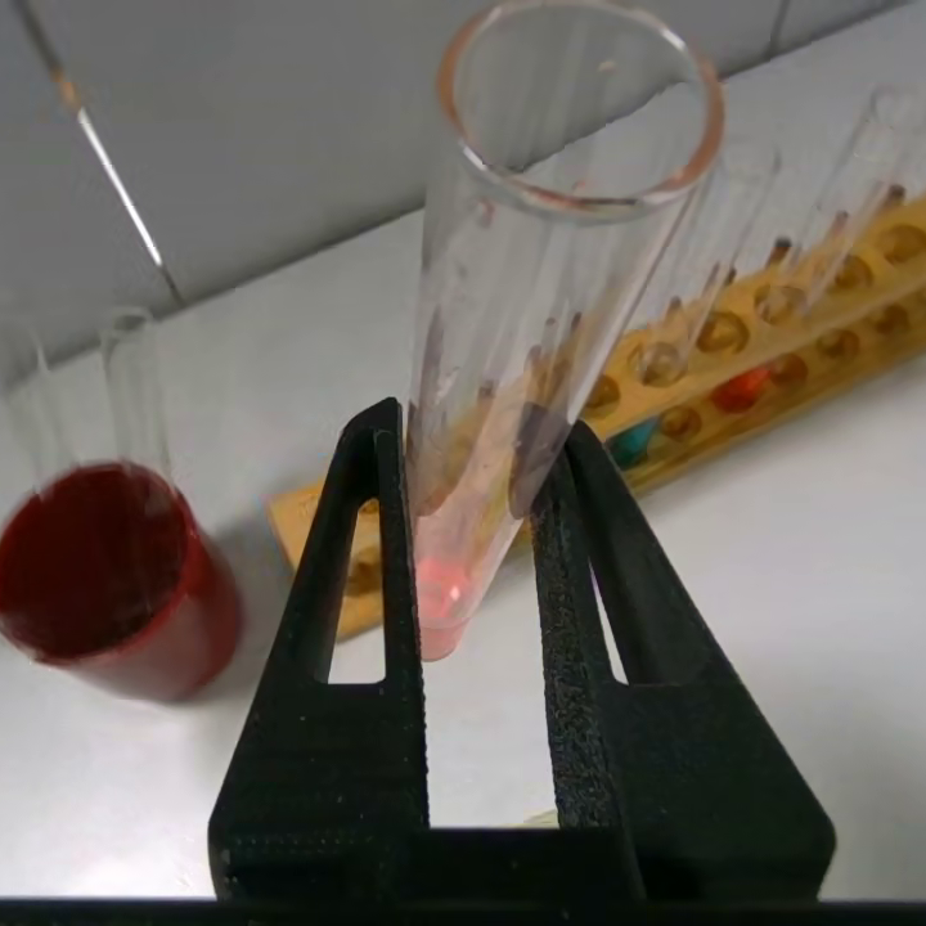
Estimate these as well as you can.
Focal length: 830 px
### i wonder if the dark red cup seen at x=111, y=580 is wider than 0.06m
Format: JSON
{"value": true}

